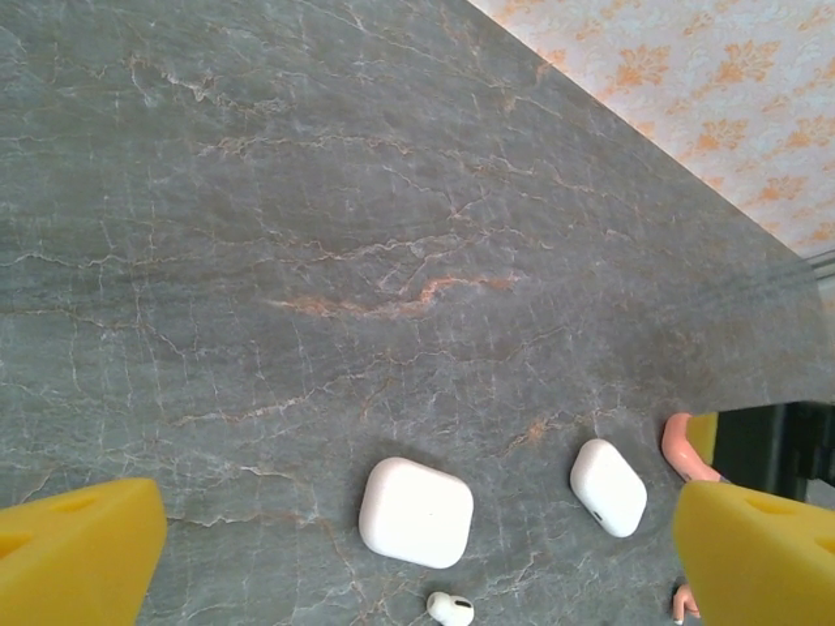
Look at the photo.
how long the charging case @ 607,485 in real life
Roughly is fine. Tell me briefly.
Looks like 60 mm.
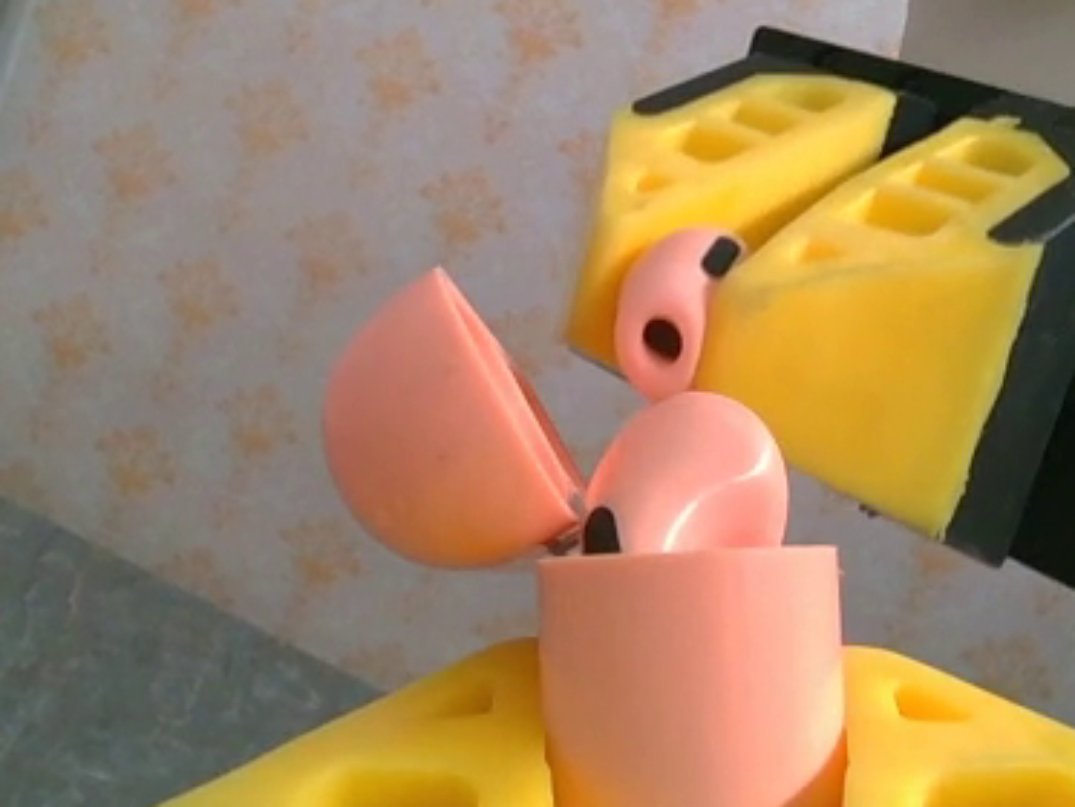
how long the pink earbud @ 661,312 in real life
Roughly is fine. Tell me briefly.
Looks like 18 mm.
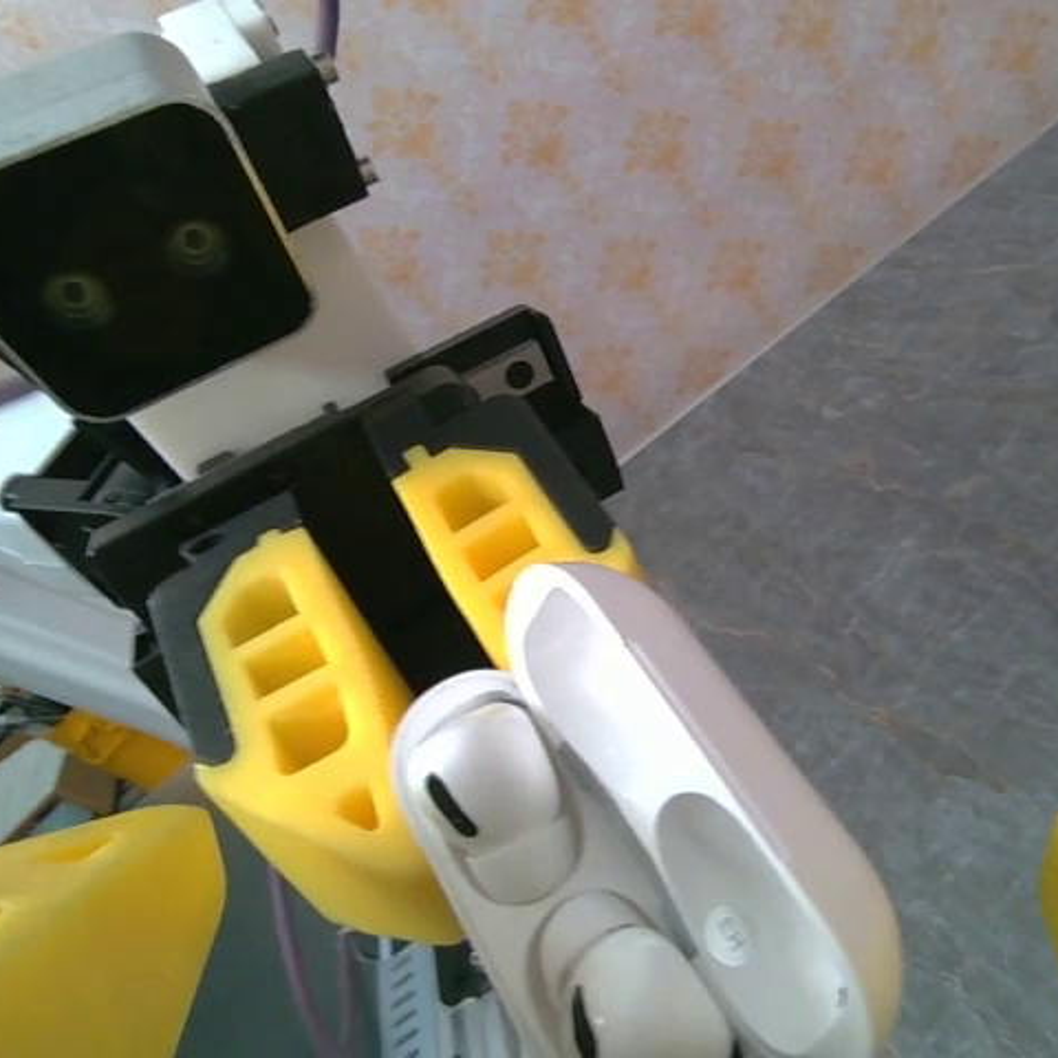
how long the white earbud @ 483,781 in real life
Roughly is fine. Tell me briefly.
Looks like 21 mm.
